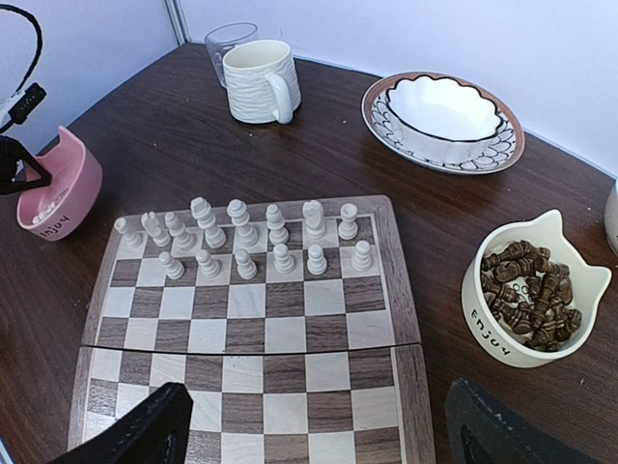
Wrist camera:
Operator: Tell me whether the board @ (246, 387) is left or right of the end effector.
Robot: That's left.
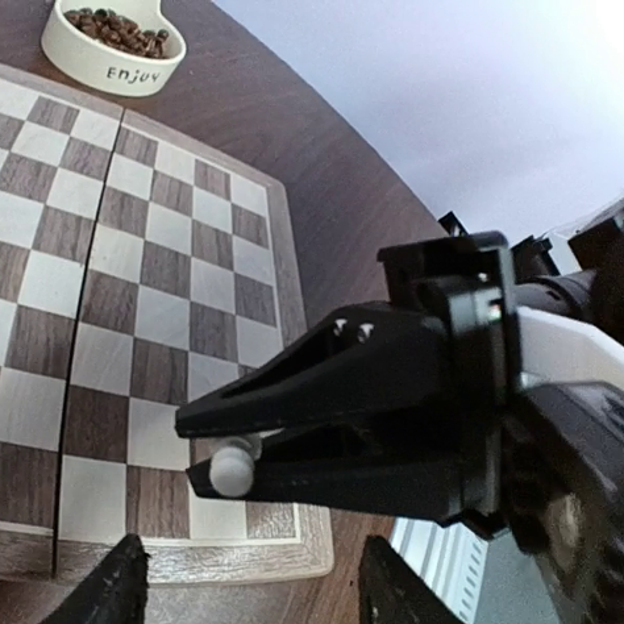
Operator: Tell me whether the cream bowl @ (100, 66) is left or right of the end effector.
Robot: That's left.
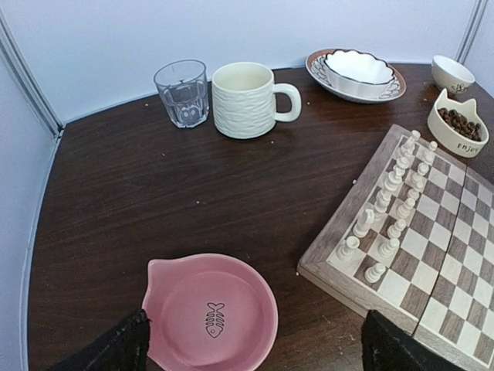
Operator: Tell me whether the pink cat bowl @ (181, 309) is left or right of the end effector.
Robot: That's left.
